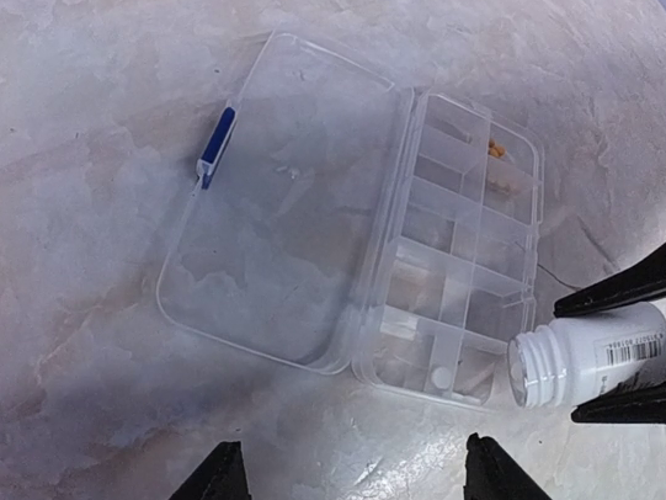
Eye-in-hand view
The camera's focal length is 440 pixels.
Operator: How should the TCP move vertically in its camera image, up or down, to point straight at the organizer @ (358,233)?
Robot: Up, toward the organizer.
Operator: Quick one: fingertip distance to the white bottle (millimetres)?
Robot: I'd put it at 76 mm.
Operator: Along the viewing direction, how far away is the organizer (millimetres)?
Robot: Around 167 mm.
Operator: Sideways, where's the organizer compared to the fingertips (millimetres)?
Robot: Probably 2 mm right.
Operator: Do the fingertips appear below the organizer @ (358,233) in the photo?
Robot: Yes.
